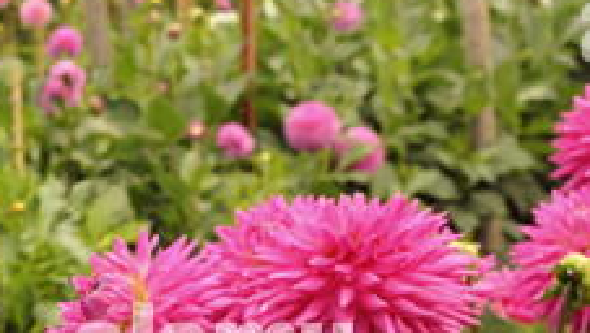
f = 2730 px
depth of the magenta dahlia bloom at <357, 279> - 2.06 metres
